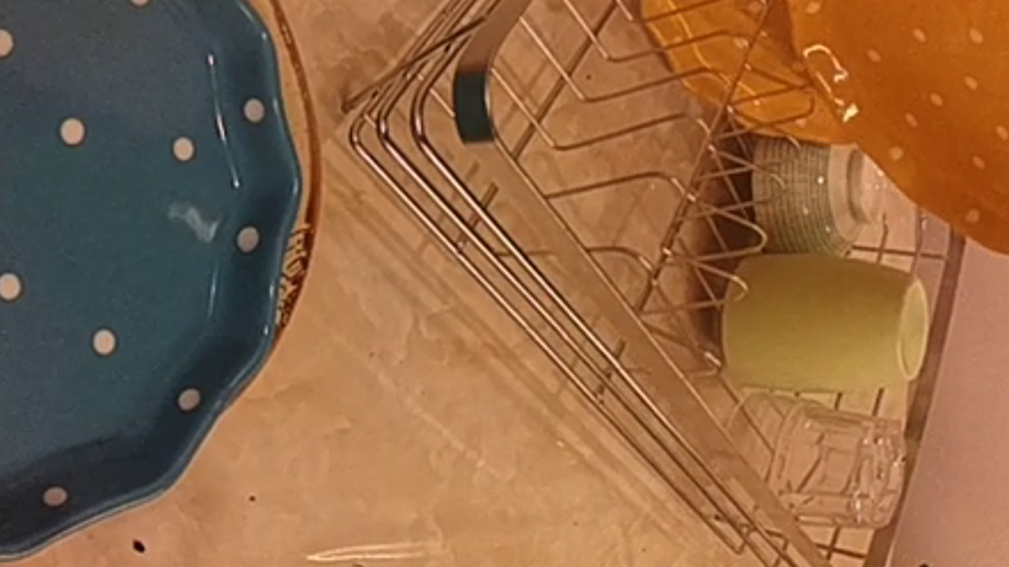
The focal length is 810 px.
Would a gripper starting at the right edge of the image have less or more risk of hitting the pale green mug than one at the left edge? more
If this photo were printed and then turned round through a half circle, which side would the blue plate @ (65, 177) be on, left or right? right
